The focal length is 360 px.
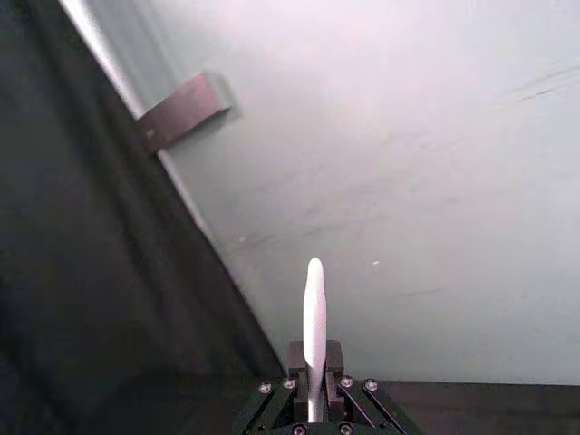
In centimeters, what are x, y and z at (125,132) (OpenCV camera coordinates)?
(-40.7, -21.2, 88.2)

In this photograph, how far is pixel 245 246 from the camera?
0.946 m

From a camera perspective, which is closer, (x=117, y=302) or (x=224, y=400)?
(x=224, y=400)

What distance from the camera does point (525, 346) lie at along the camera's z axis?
714 millimetres

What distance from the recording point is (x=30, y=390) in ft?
2.412

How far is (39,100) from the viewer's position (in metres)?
0.796

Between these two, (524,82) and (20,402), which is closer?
(524,82)

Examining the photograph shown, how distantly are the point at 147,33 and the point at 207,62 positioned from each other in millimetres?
170

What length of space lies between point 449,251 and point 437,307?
0.141 meters

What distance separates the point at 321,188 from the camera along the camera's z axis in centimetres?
77.3

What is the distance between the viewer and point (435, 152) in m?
0.639

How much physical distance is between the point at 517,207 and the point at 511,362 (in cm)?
35.0

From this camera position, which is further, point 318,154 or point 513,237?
point 318,154

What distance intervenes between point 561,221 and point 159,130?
843mm

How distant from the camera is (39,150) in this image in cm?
78.5

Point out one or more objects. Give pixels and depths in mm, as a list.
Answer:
- spoon handle [314, 316]: 146 mm

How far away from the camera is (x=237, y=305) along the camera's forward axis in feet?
3.224

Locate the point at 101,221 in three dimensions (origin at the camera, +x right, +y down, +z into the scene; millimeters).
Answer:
(-453, 9, 854)
